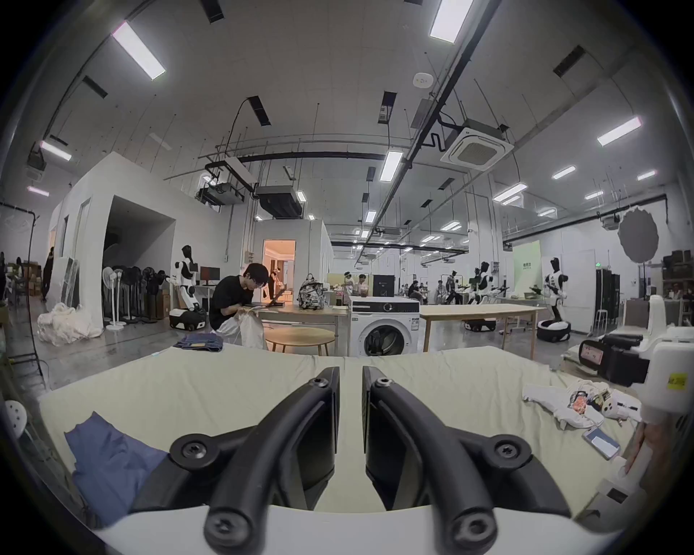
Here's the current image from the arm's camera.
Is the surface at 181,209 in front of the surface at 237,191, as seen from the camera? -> yes
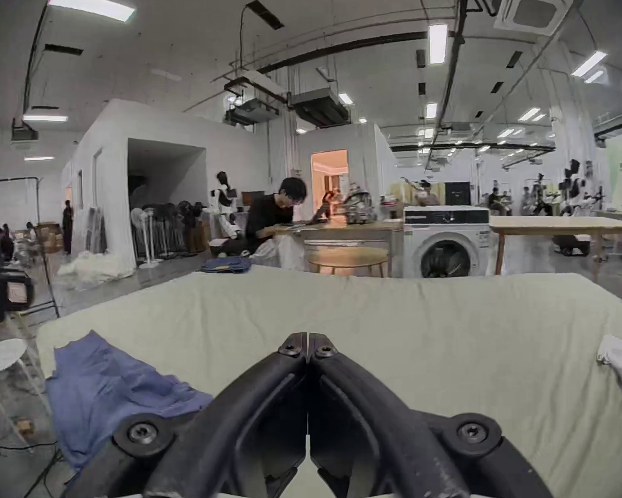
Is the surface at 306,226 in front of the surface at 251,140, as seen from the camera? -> yes
